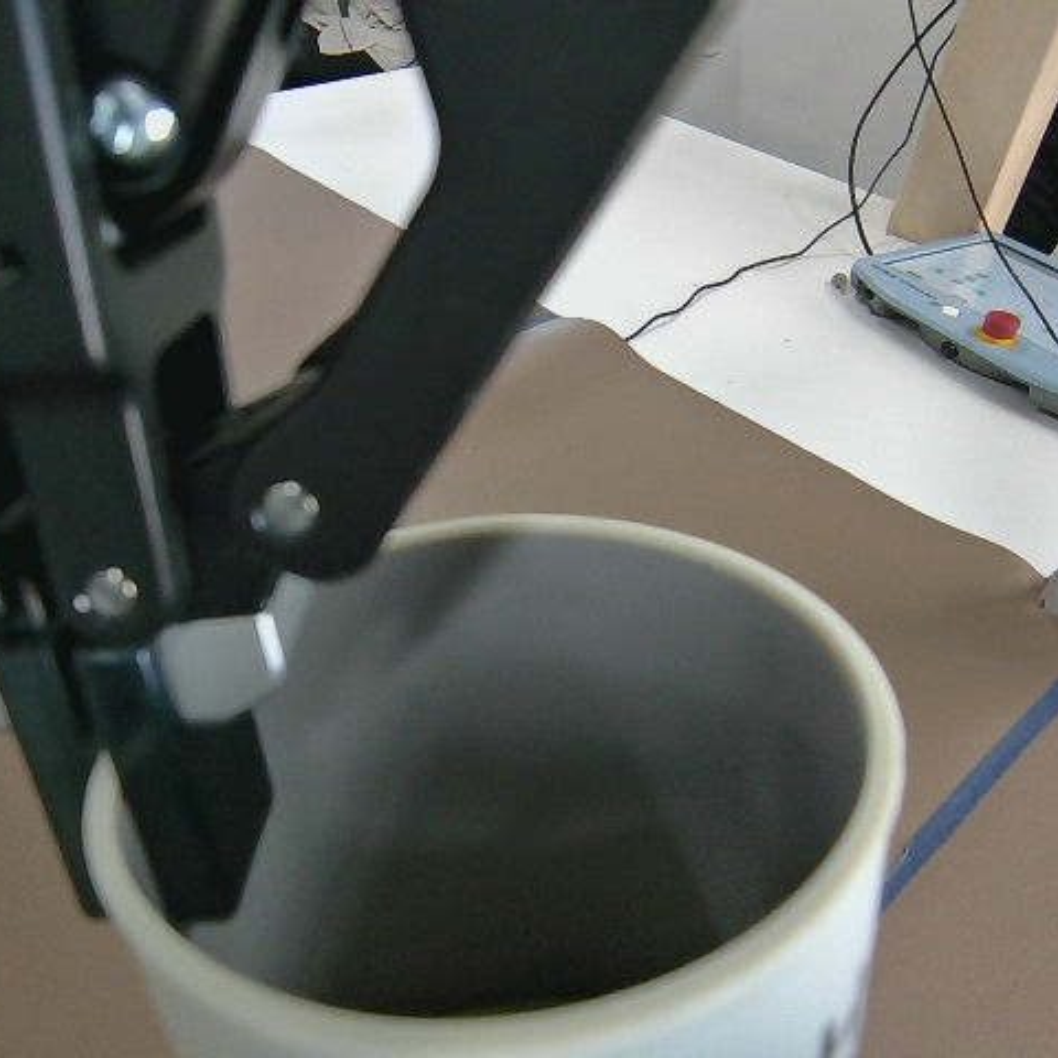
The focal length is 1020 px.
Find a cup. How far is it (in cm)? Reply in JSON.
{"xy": [587, 759], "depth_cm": 16.6}
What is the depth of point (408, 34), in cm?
7.9
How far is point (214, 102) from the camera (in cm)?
8.5
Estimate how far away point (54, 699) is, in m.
0.108
